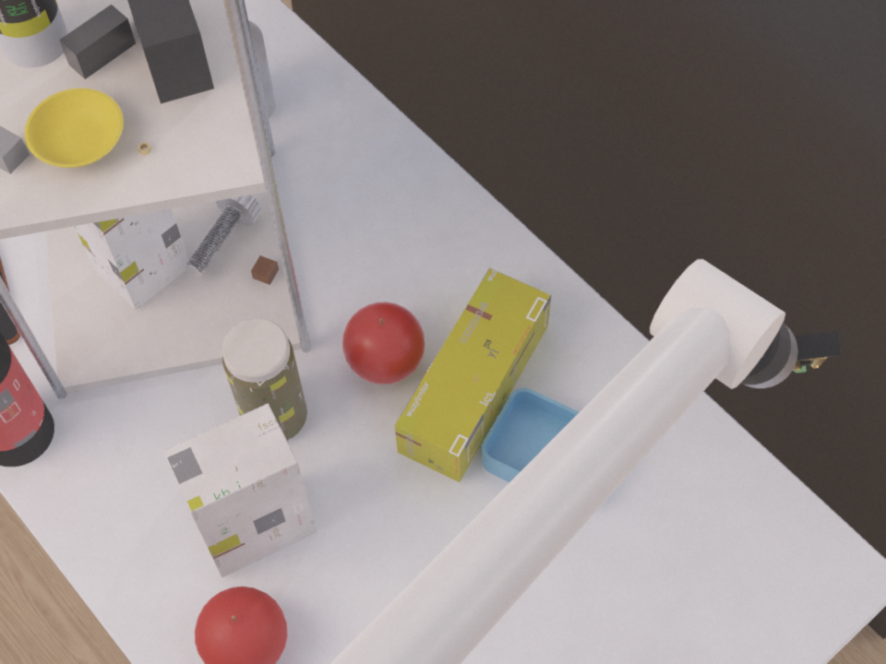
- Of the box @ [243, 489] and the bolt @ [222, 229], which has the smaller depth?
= box
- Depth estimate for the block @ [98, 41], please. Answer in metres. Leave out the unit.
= 1.20
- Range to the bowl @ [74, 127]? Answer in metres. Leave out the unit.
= 1.19
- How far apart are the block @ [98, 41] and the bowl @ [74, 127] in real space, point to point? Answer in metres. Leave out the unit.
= 0.08
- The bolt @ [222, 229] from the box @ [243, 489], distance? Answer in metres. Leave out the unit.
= 0.37
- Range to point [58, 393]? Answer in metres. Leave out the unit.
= 1.39
